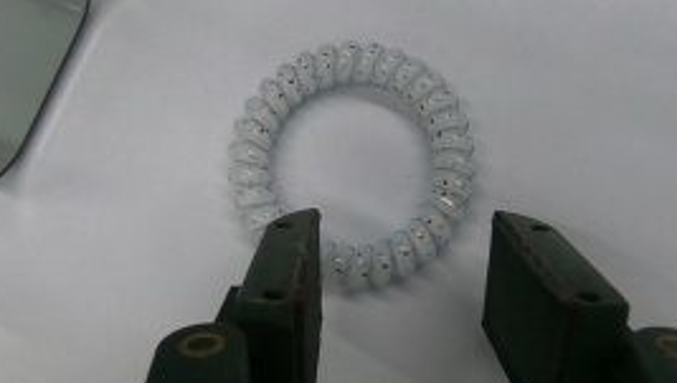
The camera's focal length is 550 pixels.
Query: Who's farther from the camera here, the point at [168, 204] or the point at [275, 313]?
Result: point at [168, 204]
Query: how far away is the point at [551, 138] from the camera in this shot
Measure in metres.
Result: 0.120
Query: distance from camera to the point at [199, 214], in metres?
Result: 0.124
